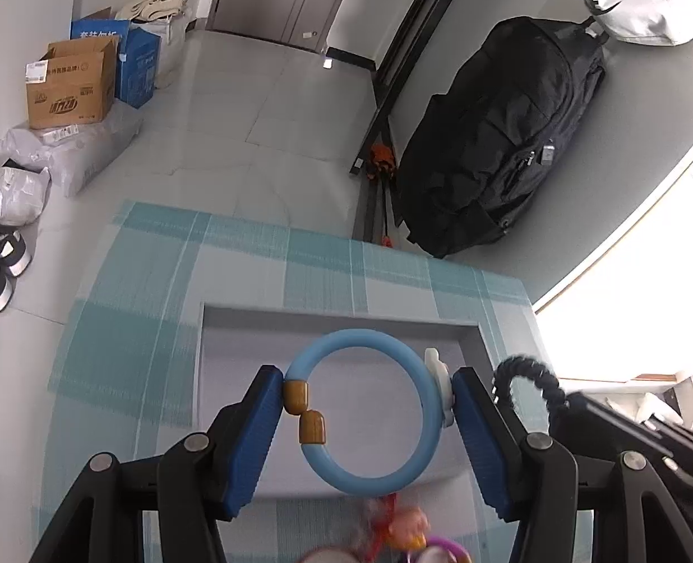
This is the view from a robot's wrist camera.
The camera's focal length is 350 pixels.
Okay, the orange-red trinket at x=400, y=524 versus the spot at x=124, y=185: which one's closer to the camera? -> That would be the orange-red trinket at x=400, y=524.
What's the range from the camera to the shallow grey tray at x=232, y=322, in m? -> It's roughly 0.184 metres from the lens.
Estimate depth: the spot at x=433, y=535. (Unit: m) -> That's 0.182 metres.
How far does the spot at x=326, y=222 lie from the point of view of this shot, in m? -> 0.985 metres, roughly.
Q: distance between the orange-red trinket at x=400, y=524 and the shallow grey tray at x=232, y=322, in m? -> Best guess: 0.153 metres.
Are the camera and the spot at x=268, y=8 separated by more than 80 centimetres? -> Yes
